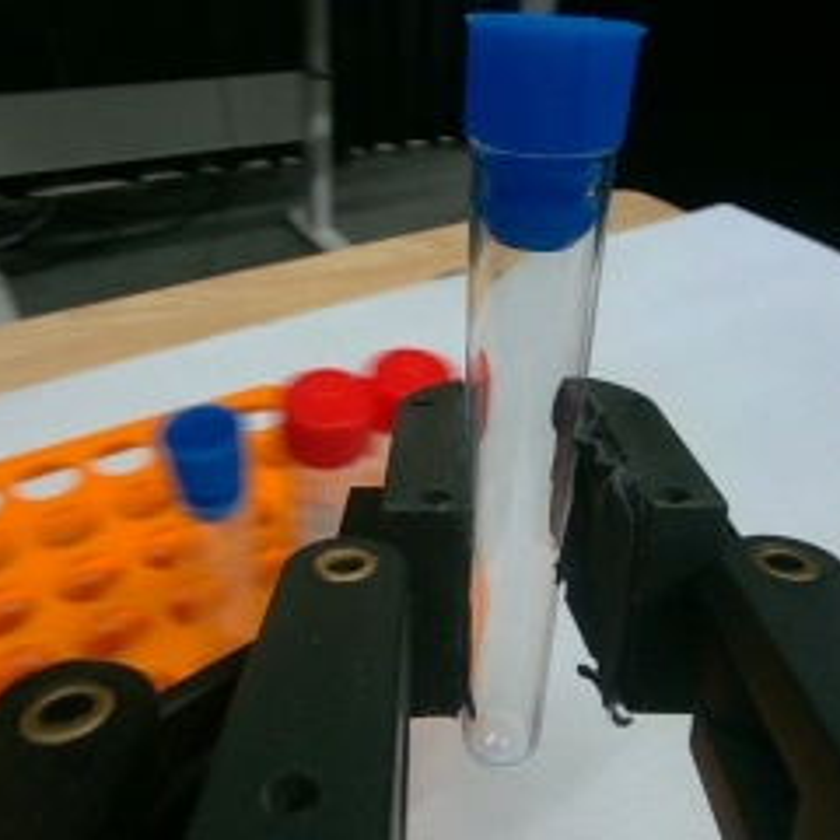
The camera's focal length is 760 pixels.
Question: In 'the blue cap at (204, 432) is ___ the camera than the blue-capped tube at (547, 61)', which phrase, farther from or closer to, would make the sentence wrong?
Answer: Closer to.

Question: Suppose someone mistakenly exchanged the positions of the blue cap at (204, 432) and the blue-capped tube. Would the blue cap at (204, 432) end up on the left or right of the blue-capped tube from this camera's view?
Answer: Right.

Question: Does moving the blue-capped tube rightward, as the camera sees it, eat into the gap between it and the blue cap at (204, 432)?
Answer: No.

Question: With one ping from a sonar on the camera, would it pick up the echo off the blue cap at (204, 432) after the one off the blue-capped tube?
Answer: Yes.

